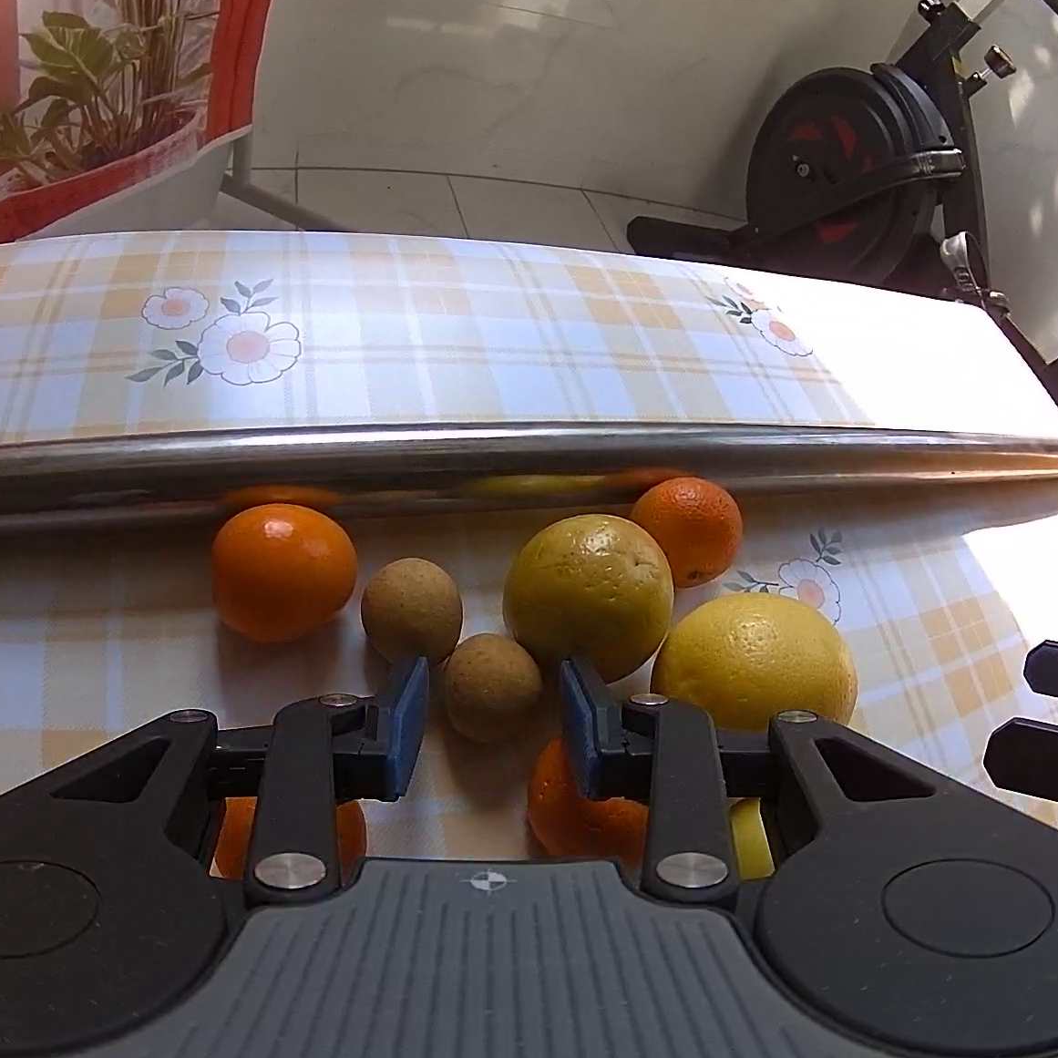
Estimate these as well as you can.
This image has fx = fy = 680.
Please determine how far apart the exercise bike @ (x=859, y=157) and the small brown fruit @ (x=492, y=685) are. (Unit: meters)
approx 1.186 meters
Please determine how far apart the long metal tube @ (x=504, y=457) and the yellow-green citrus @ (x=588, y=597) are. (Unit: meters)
approx 0.053 meters
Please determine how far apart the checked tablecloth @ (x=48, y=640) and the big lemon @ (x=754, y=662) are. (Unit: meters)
approx 0.188 meters
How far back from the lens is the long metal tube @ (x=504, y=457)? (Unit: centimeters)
Close to 20.1 centimeters.
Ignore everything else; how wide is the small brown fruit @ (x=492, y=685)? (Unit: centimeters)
Around 2.6 centimeters across.
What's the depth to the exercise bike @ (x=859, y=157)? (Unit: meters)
The exercise bike @ (x=859, y=157) sits about 0.932 meters away.
